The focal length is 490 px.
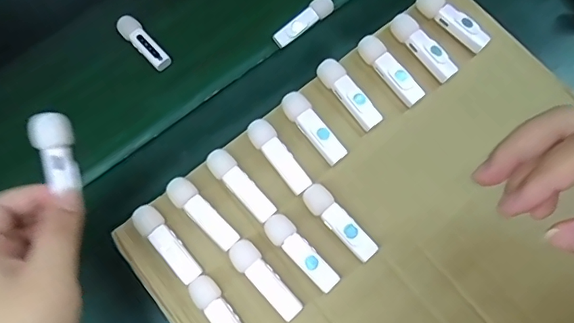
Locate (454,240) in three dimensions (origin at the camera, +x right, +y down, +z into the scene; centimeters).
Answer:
(12.2, 5.7, 35.7)

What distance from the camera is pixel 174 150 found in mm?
432

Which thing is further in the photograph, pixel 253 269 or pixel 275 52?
pixel 275 52

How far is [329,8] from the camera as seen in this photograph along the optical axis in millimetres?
460

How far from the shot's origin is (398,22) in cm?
39.1

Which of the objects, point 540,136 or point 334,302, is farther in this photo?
point 334,302

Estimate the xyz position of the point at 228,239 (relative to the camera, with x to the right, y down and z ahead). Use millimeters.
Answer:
(-42, 56, 353)

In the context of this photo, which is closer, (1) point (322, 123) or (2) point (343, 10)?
(1) point (322, 123)

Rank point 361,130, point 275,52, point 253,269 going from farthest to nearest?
point 275,52 > point 361,130 > point 253,269

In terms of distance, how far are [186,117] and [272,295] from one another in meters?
0.188

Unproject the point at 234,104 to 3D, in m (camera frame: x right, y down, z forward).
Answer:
(-0.048, -0.053, 0.453)

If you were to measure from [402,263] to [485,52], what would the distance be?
0.593 ft

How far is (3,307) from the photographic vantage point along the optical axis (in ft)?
0.838

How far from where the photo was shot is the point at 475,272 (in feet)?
1.153

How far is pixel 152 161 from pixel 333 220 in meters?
0.172

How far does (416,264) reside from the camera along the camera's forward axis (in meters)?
0.355

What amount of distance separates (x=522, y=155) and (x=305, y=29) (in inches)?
10.77

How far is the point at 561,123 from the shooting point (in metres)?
0.230

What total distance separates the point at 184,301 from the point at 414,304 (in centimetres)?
16.4

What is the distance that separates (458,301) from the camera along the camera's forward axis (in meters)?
0.348

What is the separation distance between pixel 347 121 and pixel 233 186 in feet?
0.336

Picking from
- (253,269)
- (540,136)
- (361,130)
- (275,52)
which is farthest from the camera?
(275,52)

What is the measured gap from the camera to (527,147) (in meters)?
0.235
